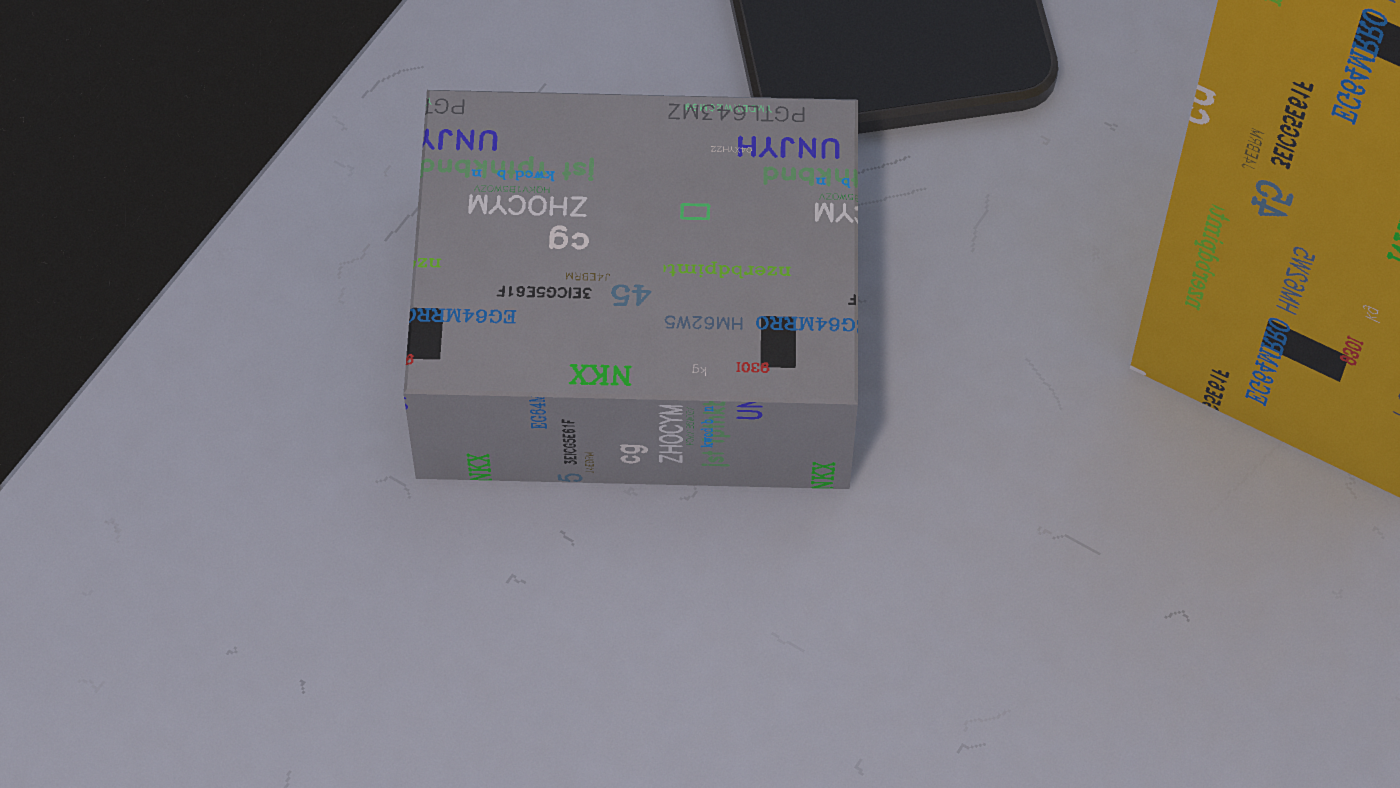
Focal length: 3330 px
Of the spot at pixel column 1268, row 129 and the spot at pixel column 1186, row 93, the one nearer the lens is the spot at pixel column 1268, row 129.
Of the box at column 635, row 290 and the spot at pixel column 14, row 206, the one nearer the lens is the box at column 635, row 290.
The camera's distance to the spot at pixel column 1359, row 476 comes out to 79 centimeters.
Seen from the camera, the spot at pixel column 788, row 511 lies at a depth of 78 centimeters.
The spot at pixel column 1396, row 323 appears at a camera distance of 73 centimeters.
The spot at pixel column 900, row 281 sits 81 centimeters from the camera.
